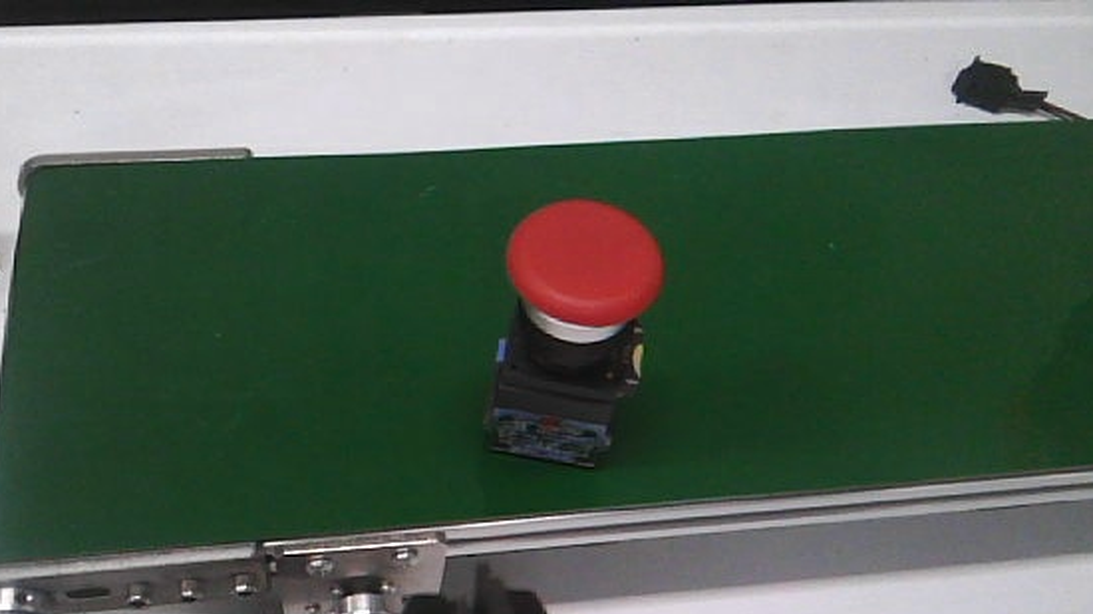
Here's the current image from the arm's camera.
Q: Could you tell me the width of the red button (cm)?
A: About 3.7 cm
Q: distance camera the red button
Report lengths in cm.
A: About 22.9 cm
